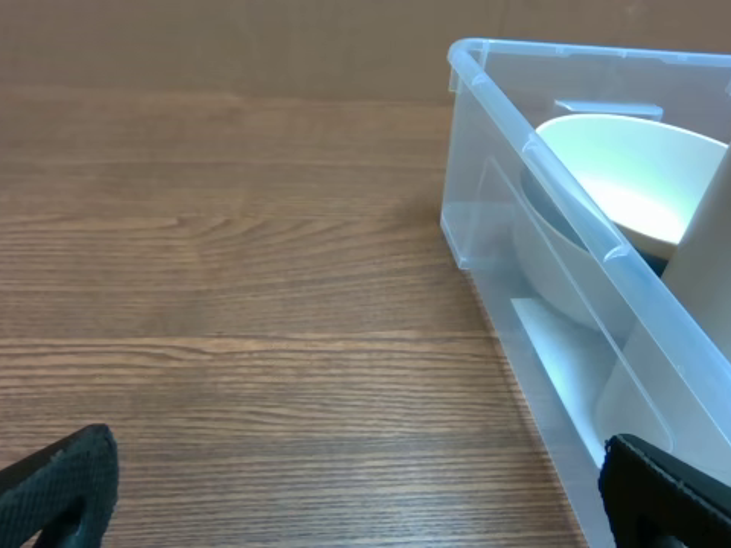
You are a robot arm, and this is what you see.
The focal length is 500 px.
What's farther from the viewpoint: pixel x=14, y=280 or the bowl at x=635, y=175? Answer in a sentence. Comparing pixel x=14, y=280 with the bowl at x=635, y=175, the object at greater depth is the bowl at x=635, y=175.
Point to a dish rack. I can't find the dish rack in this picture.
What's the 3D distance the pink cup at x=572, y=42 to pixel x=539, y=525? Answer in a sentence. I can't spot any pink cup.
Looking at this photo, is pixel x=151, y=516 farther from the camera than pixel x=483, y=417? Nope.
